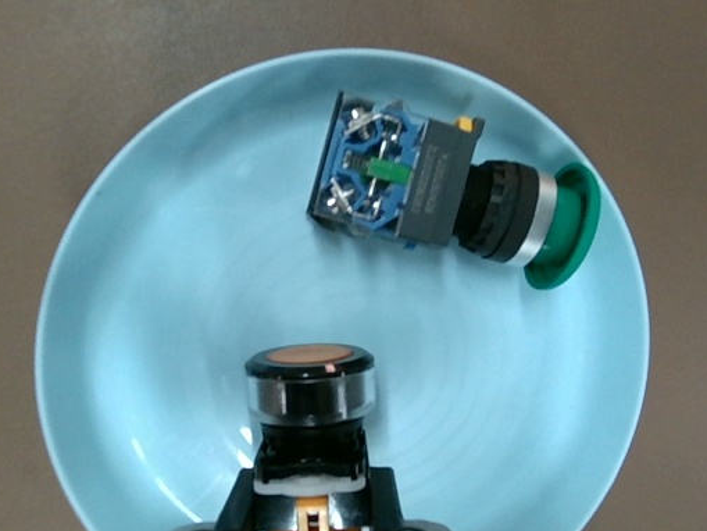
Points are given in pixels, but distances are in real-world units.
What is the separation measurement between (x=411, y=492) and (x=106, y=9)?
181 mm

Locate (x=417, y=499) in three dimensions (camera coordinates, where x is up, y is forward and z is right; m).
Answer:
(-0.082, 0.184, 0.022)

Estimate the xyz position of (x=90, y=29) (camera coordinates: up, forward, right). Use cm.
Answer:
(6.8, 15.9, -7.6)

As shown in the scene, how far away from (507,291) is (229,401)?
98 millimetres

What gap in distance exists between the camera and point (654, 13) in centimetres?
18.2

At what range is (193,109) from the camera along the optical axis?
0.15 m

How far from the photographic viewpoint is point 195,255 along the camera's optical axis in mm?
166

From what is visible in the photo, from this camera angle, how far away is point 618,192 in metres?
0.19

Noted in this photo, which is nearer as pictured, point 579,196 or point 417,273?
point 579,196

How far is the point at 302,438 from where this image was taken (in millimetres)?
142

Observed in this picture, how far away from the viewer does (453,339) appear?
18.0 cm

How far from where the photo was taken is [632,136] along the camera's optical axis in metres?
0.18

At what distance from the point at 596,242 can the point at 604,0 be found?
79 millimetres

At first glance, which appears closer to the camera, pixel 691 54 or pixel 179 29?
pixel 179 29

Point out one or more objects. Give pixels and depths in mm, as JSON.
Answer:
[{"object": "plate", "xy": [152, 330], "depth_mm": 166}]

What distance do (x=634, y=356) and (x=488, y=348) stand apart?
47mm

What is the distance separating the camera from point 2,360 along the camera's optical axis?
0.536 feet

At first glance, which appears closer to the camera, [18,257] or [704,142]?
[18,257]
